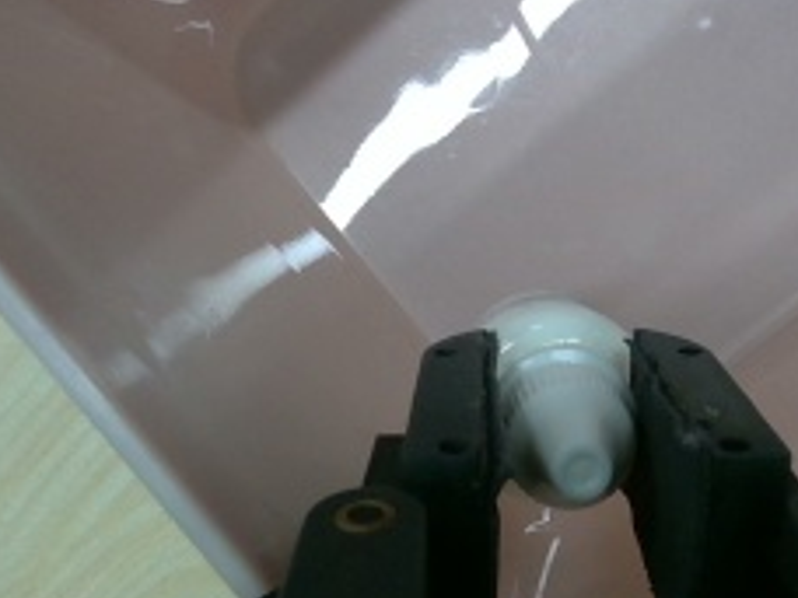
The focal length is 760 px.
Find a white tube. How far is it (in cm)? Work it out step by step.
Location: (558, 393)
Endpoints: (503, 409), (632, 396)
Size in pixels = sqrt((632 - 503)**2 + (409 - 396)**2) = 130 px
Real size ~ 1.6 cm
Distance = focal length * real size / size in pixels = 760 * 1.6 / 130 = 9.4 cm
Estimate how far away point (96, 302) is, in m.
0.08
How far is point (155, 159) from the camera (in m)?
0.12
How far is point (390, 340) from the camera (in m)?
0.18
